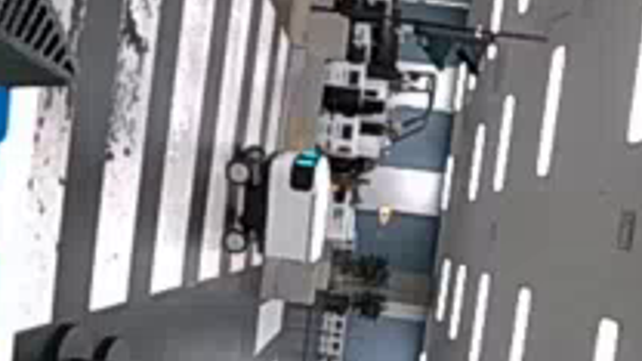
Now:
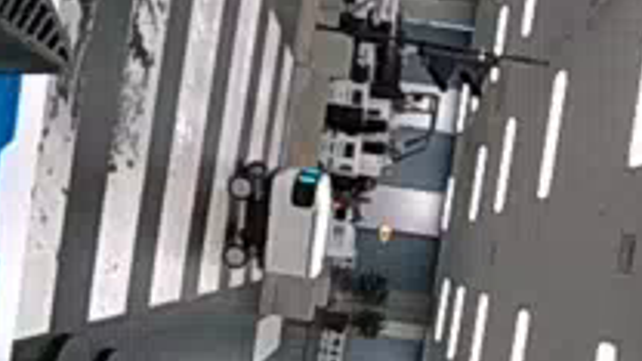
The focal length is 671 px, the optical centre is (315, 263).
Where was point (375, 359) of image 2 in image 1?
[376, 340]
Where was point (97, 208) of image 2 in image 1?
[95, 197]
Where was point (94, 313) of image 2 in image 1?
[95, 302]
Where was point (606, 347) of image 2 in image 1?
[608, 324]
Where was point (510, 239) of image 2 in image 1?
[510, 217]
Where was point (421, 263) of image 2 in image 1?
[421, 244]
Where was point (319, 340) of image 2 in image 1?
[321, 323]
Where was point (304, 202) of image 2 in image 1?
[302, 185]
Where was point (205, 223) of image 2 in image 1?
[204, 210]
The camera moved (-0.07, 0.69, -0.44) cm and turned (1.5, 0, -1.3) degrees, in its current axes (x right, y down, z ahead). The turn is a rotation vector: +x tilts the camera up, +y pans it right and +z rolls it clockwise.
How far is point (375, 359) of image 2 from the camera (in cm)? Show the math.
Same point in image 1: (376, 340)
Lens distortion: small
Corrected for the turn = (376, 340) rotated by (-1.5, 0, 1.3) degrees = (374, 359)
Parallax in x = 374 - 375 = -1 px, too small to triangulate
Depth: about 1243.0 cm
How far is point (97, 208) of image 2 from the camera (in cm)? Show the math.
Same point in image 1: (95, 197)
Lens distortion: small
Corrected for the turn = (95, 197) rotated by (-1.5, 0, 1.3) degrees = (97, 210)
Parallax in y = 210 - 208 = 2 px, too small to triangulate
Depth: about 263.1 cm
